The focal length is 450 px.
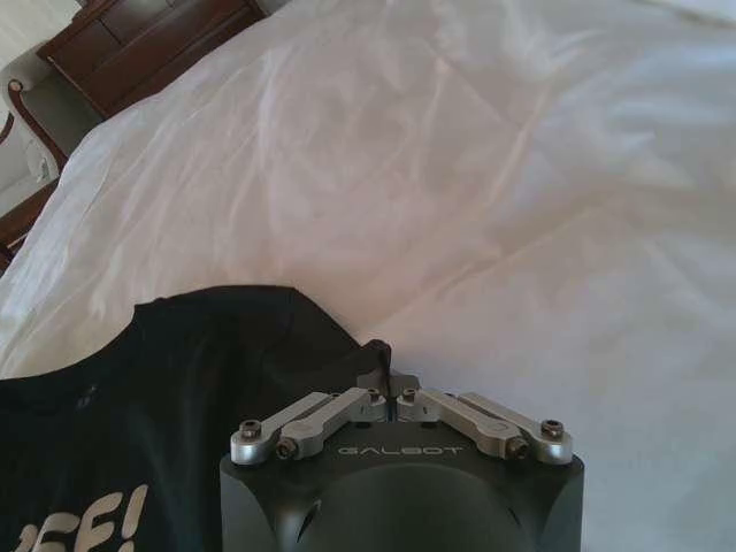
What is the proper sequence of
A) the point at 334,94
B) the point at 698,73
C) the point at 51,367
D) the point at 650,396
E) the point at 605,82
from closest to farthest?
the point at 650,396 < the point at 698,73 < the point at 605,82 < the point at 51,367 < the point at 334,94

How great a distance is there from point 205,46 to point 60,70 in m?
0.793

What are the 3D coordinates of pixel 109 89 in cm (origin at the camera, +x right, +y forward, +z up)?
(-143.9, 254.8, 108.1)

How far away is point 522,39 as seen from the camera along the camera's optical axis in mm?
458

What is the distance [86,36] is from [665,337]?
9.835 feet

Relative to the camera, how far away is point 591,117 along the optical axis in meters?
0.340

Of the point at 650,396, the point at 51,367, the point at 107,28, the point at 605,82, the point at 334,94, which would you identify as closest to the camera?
the point at 650,396

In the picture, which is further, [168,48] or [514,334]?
[168,48]

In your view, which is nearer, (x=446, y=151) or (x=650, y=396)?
(x=650, y=396)

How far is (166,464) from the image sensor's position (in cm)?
32.1

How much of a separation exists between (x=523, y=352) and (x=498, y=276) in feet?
0.193

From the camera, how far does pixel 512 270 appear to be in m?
0.289

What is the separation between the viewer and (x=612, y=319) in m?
0.238

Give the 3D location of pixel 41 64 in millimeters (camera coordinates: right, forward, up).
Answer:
(-1724, 2408, 1151)

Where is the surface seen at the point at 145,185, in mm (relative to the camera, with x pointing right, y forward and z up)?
(-366, 758, 157)

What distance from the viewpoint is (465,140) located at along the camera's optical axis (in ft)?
1.319

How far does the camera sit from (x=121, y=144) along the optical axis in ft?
3.370

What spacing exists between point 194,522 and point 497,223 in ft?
0.912

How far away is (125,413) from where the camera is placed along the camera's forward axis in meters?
0.388

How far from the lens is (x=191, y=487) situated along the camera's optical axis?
293 millimetres

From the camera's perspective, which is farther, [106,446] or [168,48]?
[168,48]

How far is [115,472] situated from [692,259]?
0.415 metres

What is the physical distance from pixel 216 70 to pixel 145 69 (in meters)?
1.856
